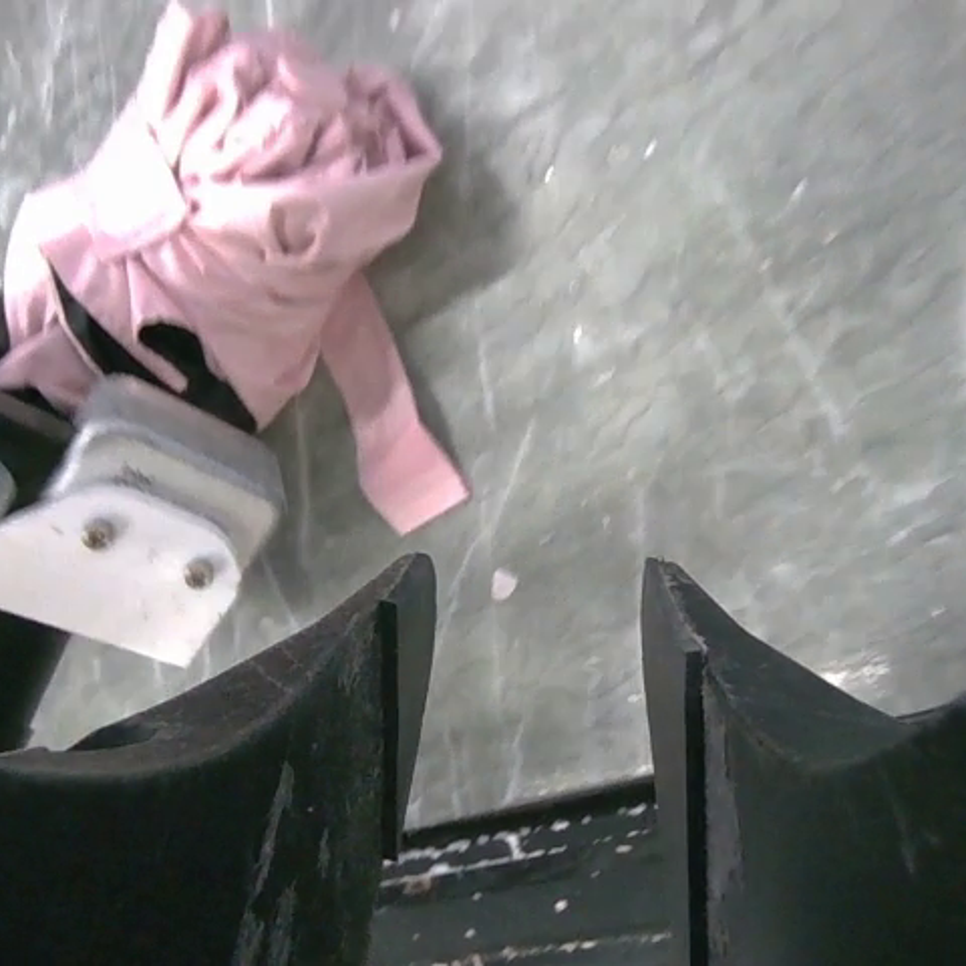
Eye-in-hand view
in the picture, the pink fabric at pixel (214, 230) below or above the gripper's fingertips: Above.
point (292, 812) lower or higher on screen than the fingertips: Lower.
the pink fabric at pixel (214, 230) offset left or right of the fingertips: Left 0.089 meters.
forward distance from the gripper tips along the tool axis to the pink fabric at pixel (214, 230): 0.115 meters.
